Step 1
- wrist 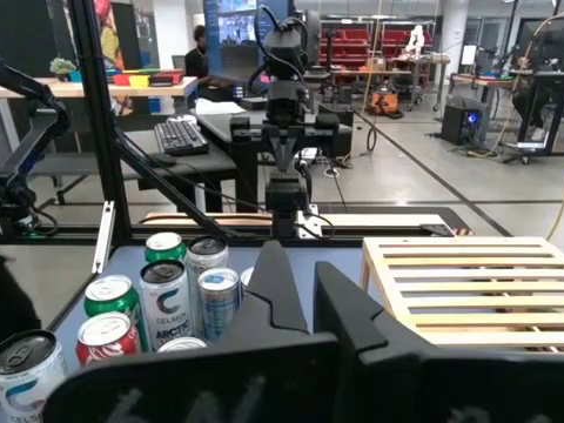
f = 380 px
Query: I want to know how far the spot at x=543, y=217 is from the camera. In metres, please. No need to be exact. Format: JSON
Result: {"estimate_m": 3.1}
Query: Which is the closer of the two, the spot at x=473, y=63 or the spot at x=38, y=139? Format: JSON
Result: {"estimate": "spot at x=38, y=139"}
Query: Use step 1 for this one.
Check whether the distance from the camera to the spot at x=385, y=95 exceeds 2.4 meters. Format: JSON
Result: {"estimate": true}
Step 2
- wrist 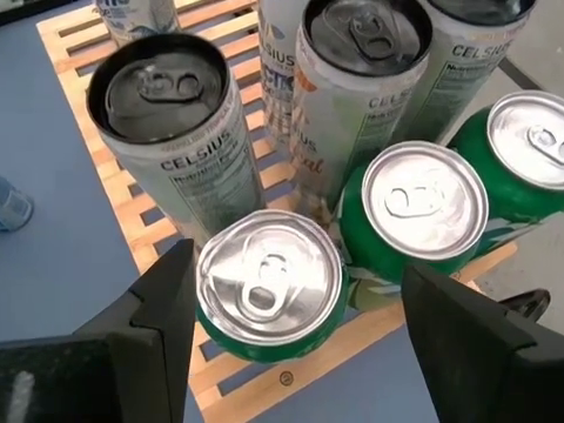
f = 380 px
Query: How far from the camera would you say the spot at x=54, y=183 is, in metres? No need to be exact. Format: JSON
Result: {"estimate_m": 0.5}
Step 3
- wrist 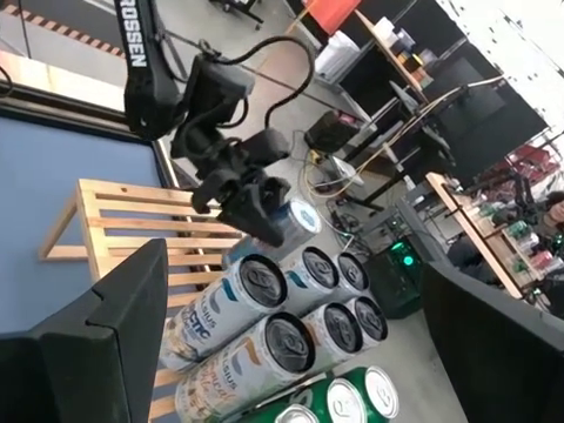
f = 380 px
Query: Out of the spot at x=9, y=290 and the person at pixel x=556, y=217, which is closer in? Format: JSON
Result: {"estimate": "spot at x=9, y=290"}
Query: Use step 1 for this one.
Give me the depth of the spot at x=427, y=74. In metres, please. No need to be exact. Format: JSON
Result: {"estimate_m": 5.7}
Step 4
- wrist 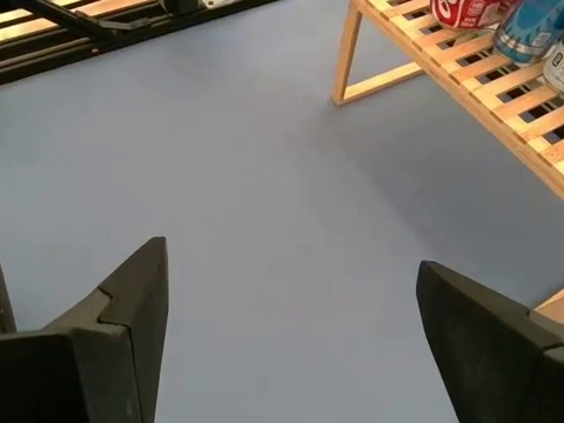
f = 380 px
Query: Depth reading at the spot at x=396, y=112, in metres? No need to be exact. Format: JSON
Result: {"estimate_m": 0.6}
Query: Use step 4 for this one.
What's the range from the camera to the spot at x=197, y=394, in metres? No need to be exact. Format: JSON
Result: {"estimate_m": 0.4}
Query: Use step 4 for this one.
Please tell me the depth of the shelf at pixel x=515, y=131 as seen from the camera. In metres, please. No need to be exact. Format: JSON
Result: {"estimate_m": 0.3}
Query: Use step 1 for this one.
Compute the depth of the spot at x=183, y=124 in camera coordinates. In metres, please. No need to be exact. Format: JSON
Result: {"estimate_m": 1.6}
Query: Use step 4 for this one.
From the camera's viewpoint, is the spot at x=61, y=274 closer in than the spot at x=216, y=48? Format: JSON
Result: {"estimate": true}
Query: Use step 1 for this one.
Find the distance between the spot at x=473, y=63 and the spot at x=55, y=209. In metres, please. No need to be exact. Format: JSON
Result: {"estimate_m": 5.3}
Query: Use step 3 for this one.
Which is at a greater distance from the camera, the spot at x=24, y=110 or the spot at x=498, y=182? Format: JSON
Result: {"estimate": "spot at x=498, y=182"}
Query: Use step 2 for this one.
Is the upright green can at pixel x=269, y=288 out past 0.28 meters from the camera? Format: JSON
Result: {"estimate": false}
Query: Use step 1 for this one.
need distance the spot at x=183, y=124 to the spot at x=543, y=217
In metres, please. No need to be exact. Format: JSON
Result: {"estimate_m": 3.0}
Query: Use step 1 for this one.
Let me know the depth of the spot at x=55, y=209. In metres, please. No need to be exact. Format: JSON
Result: {"estimate_m": 3.1}
